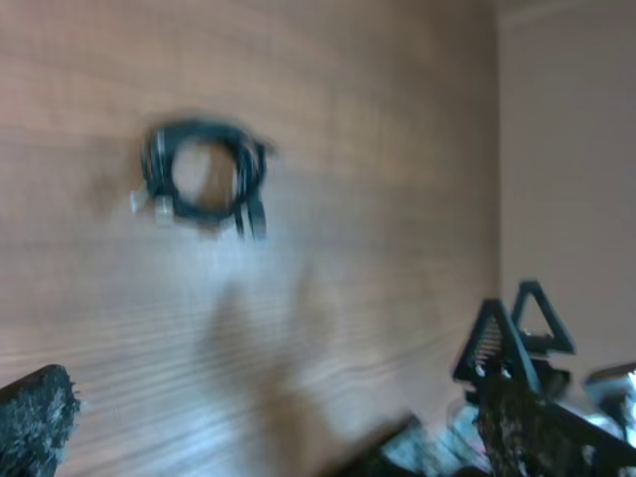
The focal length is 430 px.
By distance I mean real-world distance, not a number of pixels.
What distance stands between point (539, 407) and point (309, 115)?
0.426 meters

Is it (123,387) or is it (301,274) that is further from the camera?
(301,274)

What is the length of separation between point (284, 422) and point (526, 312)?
276mm

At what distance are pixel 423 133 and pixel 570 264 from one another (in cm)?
43.2

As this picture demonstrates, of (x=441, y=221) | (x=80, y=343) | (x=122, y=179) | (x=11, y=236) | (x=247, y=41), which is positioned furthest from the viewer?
(x=441, y=221)

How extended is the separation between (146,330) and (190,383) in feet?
0.211

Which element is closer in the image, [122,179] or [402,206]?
[122,179]

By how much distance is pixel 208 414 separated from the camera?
36.8 centimetres

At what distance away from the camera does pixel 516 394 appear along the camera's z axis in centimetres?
8.6

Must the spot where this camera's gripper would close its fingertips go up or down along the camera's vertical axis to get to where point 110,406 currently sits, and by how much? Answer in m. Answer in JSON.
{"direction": "down", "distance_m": 0.089}

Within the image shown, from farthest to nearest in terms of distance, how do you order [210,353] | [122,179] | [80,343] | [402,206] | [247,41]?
[402,206] > [247,41] > [210,353] > [122,179] > [80,343]

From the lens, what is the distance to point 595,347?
0.843 m

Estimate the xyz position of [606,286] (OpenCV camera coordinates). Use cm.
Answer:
(52.8, 8.9, 83.1)

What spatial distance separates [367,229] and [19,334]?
0.398 meters

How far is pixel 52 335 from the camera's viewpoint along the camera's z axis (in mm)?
271

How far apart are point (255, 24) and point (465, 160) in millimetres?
509

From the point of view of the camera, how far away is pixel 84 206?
28.7 centimetres

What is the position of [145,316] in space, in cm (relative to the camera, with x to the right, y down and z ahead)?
(-13.4, 6.0, 32.2)

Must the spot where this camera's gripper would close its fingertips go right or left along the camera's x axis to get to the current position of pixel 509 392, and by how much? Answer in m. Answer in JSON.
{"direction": "right", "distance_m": 0.047}

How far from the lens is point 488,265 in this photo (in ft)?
2.879

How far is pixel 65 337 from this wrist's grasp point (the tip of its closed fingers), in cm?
24.7

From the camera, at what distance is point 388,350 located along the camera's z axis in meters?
0.596

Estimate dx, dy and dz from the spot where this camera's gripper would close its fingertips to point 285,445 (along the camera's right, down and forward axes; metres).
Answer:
(-0.025, 0.181, 0.348)

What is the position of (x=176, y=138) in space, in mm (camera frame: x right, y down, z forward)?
(-110, -78, 327)

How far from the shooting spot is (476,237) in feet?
2.740

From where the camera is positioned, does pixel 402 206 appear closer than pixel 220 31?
No

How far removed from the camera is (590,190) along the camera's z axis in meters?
0.843
